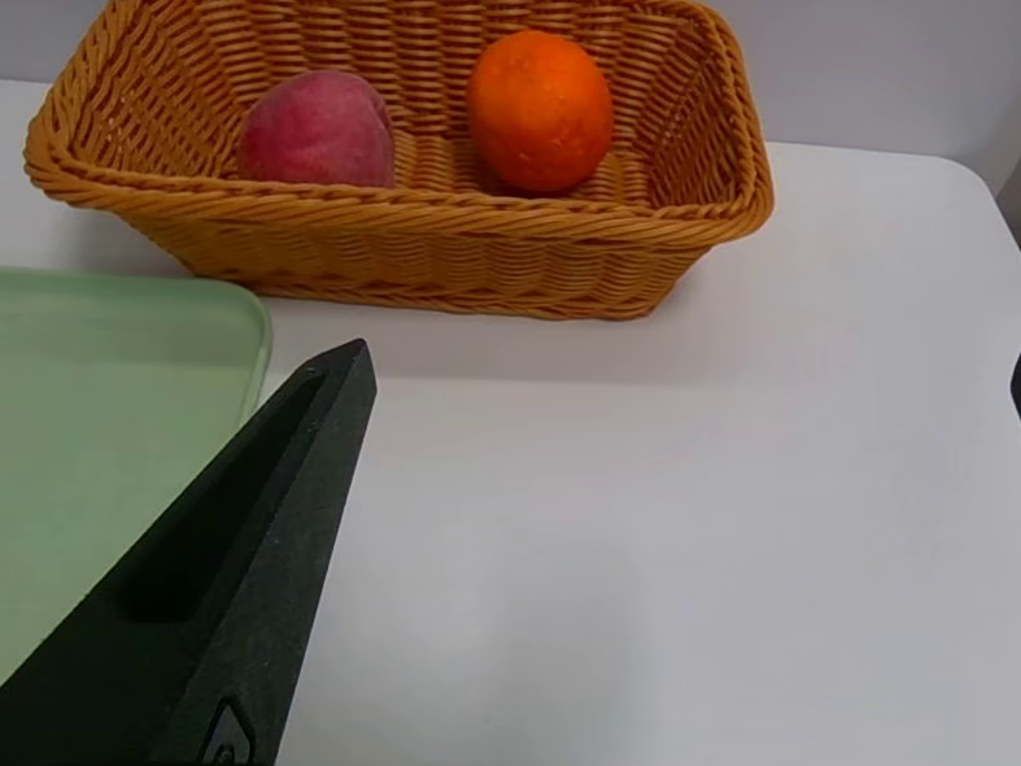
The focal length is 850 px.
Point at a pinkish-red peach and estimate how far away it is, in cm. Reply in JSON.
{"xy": [318, 129], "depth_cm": 35.3}
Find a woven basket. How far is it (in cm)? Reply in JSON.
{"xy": [402, 242], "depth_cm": 34.5}
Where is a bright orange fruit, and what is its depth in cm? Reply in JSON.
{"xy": [540, 111], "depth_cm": 39.5}
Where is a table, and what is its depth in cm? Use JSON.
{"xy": [637, 552], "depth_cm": 33.8}
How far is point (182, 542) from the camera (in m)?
0.088
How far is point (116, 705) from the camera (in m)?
0.069
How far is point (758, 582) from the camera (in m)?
0.336
